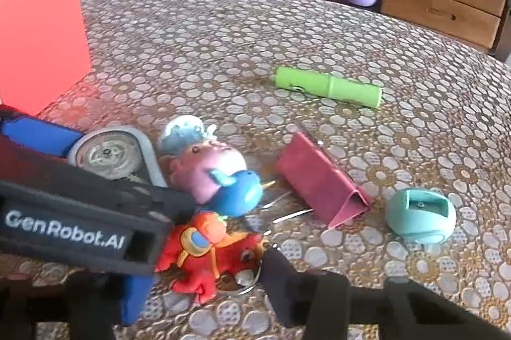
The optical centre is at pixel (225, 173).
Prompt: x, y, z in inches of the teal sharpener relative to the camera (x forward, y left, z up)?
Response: 6.4, -4.0, -0.9

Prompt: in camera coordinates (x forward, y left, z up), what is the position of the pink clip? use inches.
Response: 7.4, -2.0, -0.1

